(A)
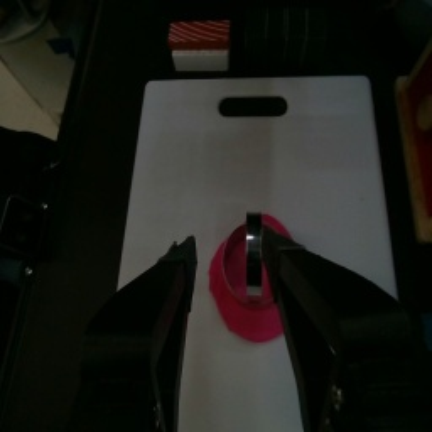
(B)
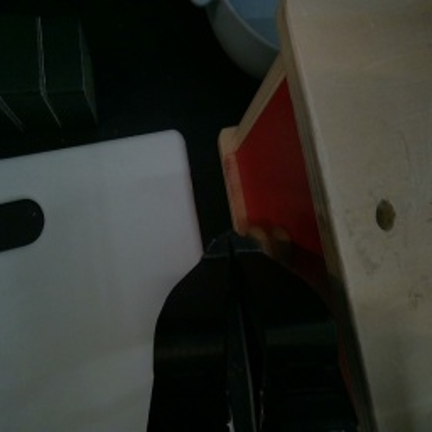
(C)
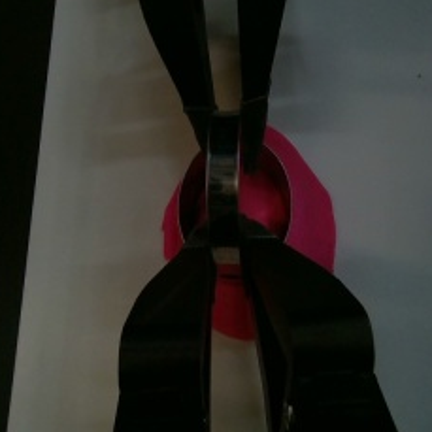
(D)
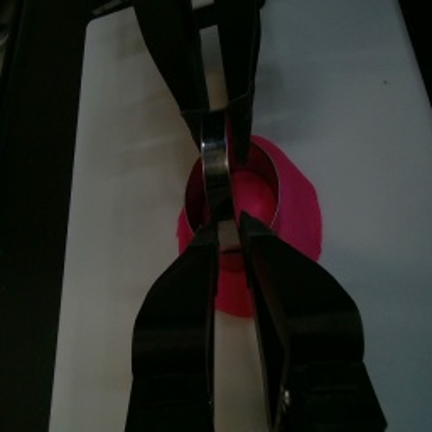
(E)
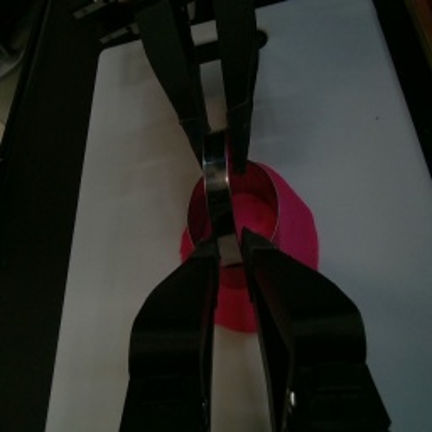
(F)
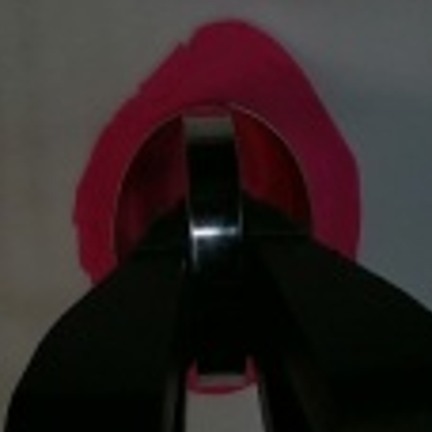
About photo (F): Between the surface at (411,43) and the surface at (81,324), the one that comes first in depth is the surface at (81,324).
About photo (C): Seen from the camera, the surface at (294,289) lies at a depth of 85 mm.
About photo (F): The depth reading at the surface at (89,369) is 79 mm.
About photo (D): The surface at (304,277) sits 90 mm from the camera.
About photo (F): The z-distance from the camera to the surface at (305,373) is 87 mm.
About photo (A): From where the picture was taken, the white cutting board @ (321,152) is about 282 mm away.
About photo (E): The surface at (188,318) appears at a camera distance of 75 mm.
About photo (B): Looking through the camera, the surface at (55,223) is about 163 mm away.
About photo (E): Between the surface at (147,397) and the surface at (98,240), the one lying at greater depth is the surface at (98,240).
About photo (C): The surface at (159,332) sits 73 mm from the camera.
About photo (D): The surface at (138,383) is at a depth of 70 mm.
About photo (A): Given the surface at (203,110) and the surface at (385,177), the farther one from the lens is the surface at (203,110).
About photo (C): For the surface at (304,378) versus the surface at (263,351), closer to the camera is the surface at (304,378).
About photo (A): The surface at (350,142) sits 282 mm from the camera.
